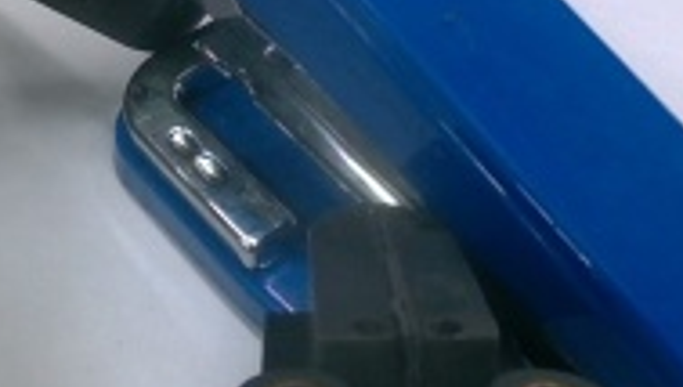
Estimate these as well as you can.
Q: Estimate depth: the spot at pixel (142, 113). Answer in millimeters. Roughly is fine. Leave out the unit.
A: 132
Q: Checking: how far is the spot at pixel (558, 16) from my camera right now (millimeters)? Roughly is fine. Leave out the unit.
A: 93
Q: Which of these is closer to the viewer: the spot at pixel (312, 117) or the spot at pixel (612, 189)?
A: spot at pixel (612, 189)
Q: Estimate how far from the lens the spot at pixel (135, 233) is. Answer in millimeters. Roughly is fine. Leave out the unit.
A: 136
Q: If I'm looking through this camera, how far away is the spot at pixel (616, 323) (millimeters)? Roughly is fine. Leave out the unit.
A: 82
